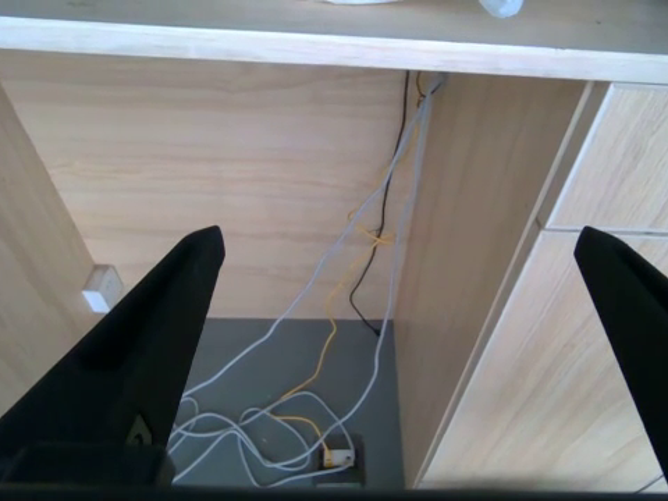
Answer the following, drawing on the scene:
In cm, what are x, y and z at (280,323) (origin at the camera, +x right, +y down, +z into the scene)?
(-13.7, 20.1, 127.8)

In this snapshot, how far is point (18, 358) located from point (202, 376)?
39.5 cm

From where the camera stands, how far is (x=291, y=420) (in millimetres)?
1108

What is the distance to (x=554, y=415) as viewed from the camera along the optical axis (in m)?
0.595

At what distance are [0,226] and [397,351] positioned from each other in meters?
0.858

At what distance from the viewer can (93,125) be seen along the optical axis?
2.986 feet

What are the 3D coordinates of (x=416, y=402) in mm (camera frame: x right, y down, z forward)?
(161, 292, 873)

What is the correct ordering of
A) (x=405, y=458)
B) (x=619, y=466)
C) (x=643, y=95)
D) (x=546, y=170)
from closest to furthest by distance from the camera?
1. (x=643, y=95)
2. (x=546, y=170)
3. (x=619, y=466)
4. (x=405, y=458)

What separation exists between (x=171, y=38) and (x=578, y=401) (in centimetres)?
58.6

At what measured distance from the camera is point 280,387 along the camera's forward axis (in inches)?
45.71

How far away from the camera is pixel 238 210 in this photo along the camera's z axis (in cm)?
103.4

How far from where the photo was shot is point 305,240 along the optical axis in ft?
3.556

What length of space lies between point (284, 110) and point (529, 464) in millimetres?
735

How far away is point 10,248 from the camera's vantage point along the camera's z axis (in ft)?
2.929

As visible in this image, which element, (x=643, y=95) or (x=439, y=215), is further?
(x=439, y=215)

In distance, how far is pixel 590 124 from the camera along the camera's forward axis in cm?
28.7

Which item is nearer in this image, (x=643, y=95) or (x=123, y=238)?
(x=643, y=95)

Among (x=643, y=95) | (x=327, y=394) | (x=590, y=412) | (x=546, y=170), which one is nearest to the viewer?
(x=643, y=95)

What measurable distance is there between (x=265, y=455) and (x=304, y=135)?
70.9 centimetres

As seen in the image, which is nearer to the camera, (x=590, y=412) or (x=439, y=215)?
(x=590, y=412)

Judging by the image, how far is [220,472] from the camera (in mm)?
1057

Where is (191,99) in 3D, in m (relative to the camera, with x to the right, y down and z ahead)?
(-0.249, -0.267, 0.863)

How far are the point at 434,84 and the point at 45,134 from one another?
72.6 cm
